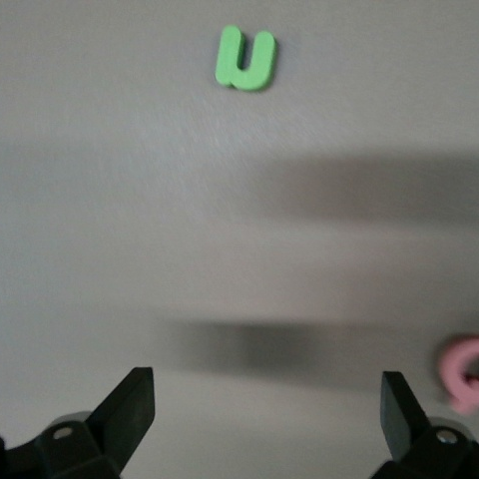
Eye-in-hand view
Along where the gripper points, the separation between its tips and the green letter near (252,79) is 0.016 m.
